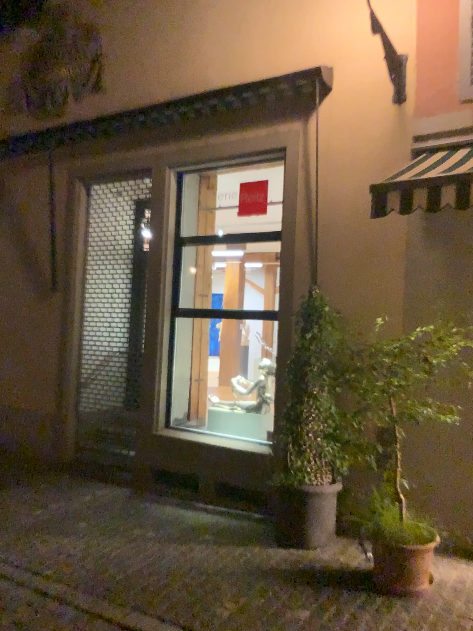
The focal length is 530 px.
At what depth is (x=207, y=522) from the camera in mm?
4844

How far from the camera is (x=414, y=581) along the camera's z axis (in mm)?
3518

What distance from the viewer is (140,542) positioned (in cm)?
446

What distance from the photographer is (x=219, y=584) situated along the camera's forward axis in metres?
3.71

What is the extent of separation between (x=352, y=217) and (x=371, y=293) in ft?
2.47

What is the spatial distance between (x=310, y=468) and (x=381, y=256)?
1.95m

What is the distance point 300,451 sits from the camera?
14.9 feet

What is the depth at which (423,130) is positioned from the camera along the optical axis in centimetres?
469

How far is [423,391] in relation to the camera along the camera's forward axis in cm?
375

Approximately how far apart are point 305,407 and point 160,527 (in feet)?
5.66

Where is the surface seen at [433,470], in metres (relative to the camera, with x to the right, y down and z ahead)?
(1.66, 1.36, 4.44)

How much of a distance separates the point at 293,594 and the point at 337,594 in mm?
299

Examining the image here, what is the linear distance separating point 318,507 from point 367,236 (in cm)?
240

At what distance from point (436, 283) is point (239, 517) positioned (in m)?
2.77

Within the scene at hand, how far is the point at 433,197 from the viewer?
324 cm

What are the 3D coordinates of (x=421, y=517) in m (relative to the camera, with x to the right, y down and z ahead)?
(1.56, 1.75, 4.44)

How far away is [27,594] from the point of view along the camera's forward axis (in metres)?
3.60

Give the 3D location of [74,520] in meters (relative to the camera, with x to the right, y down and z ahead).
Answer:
(-1.52, 1.99, 4.98)
